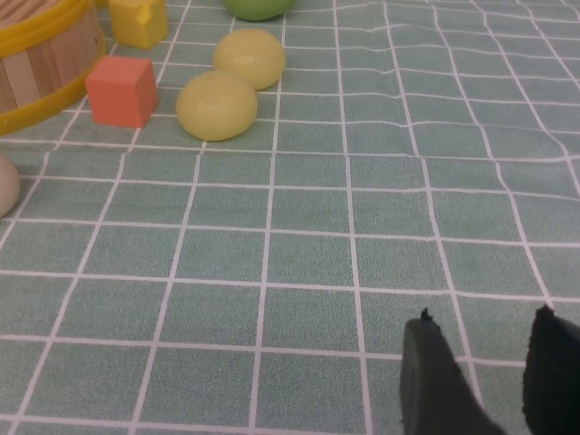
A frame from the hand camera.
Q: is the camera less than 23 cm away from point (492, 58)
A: Nope.
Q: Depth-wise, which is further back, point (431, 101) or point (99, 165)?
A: Point (431, 101).
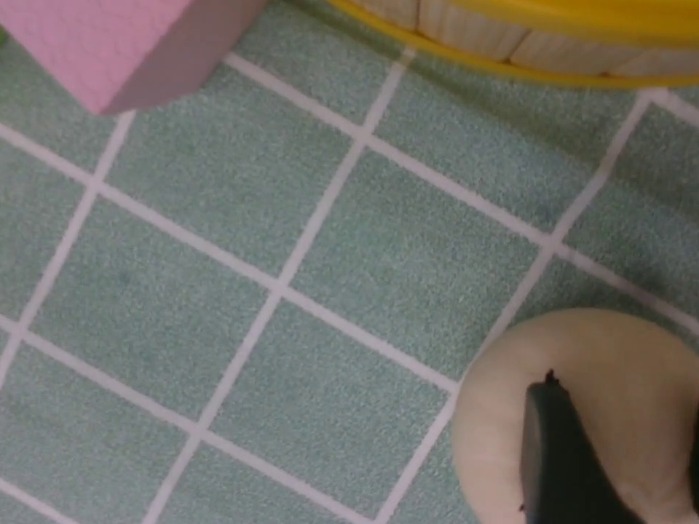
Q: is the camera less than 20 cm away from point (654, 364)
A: Yep.
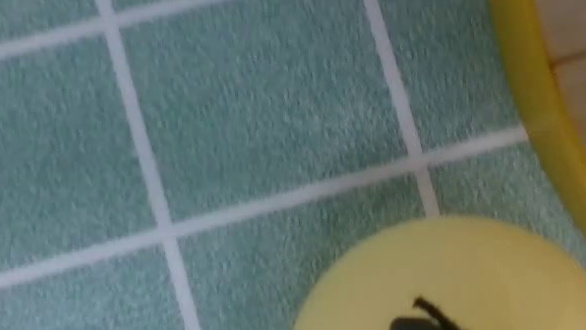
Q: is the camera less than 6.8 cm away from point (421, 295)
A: Nope.
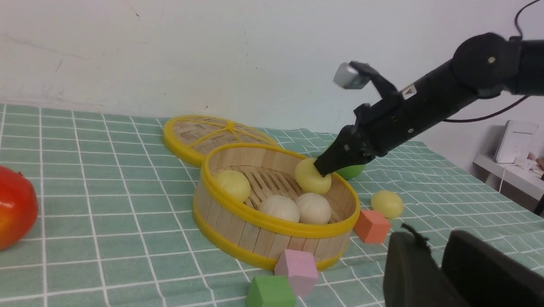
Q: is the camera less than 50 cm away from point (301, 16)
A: Nope.
